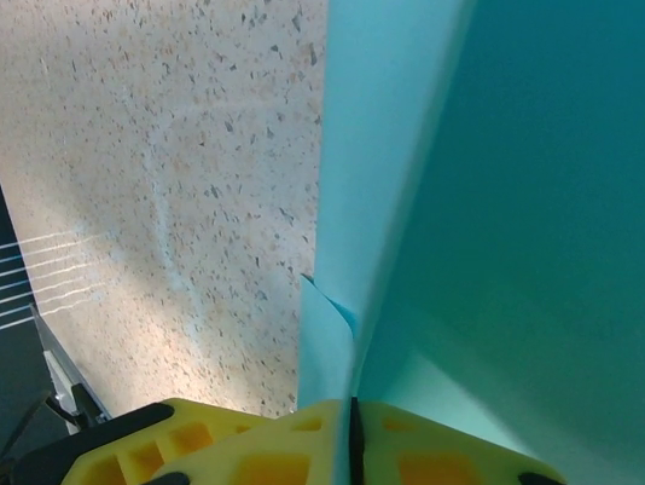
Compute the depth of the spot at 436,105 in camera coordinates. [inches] 3.3 inches
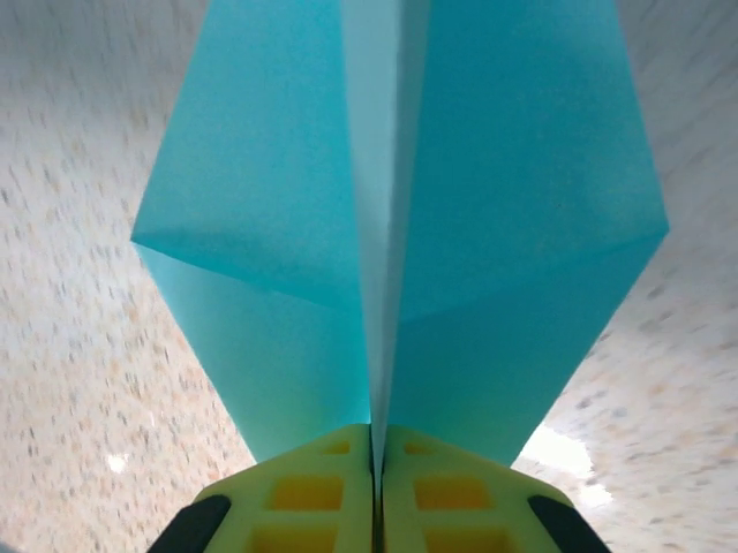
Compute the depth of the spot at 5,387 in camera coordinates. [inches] 8.6 inches
